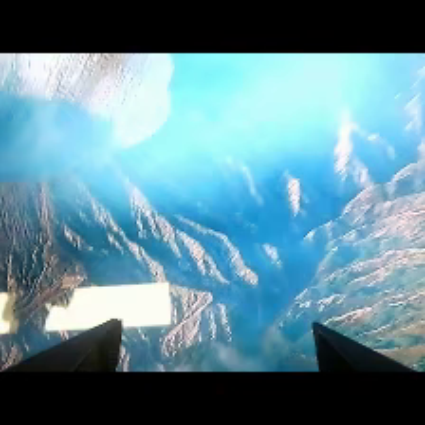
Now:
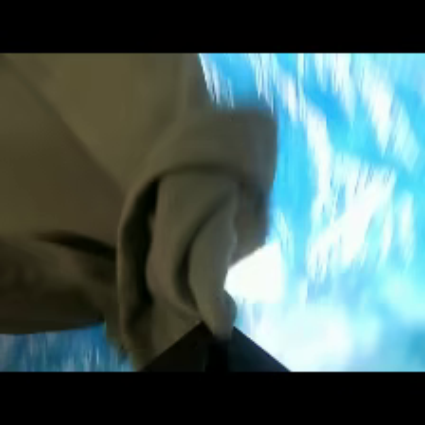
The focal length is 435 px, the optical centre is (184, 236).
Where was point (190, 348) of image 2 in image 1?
on the gripper
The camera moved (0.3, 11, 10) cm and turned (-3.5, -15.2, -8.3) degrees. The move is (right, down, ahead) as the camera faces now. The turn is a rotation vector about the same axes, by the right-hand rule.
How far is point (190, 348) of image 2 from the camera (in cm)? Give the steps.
In image 1: it moves with the camera, so can't triangulate
Estimated depth ≈ 13.1 cm
